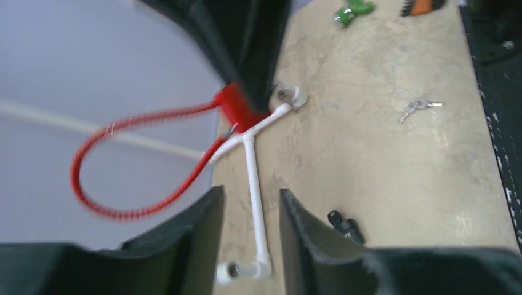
1. If the hand keeps moving straight where it points, how far until the fingertips are level with the small silver key at (410, 107)? Use a full sentence.
To be level with the small silver key at (410, 107), the gripper must still advance 29.8 cm.
2. Left/right offset of the small silver key at (410, 107) with respect to the end effector? Use a full sentence.
The off-center distance of the small silver key at (410, 107) from the gripper centerline is 27.6 cm to the right.
